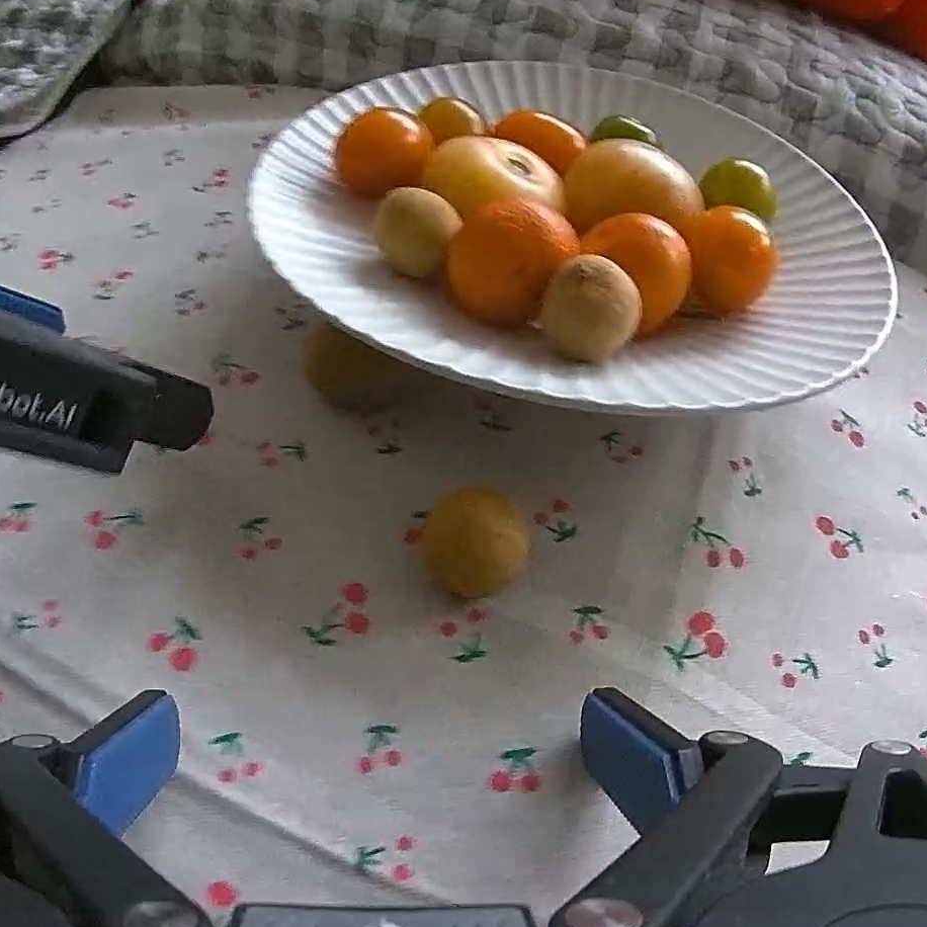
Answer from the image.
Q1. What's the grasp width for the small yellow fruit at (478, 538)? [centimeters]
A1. 2.5 cm

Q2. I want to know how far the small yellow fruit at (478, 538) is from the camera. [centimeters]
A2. 16.8 cm

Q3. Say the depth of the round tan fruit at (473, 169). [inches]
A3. 8.4 in

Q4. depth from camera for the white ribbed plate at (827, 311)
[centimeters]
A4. 19.1 cm

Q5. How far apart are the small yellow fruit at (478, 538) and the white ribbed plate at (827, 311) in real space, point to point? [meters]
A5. 0.133 m

